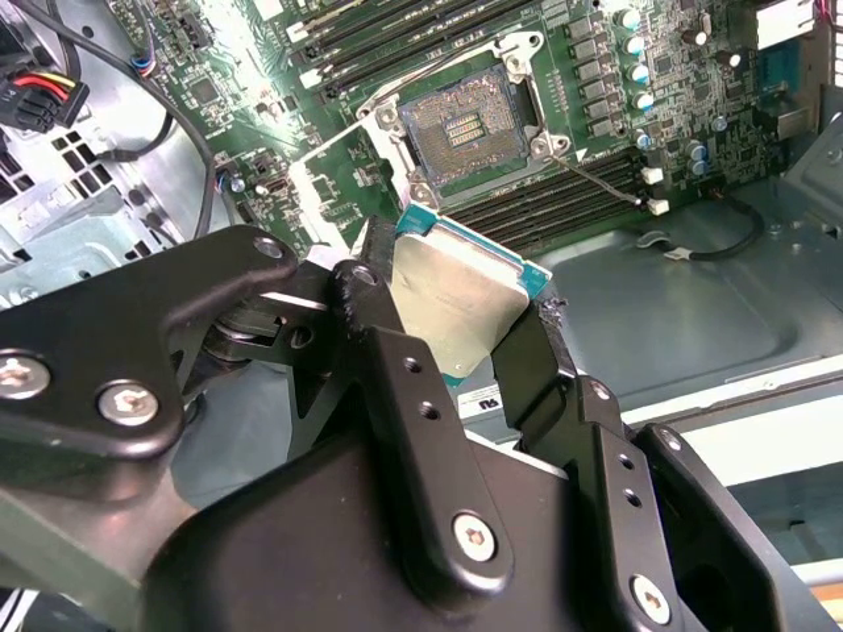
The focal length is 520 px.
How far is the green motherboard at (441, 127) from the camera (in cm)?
28.6
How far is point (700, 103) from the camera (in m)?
0.275
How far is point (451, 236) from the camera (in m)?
0.141
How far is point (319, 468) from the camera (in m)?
0.070
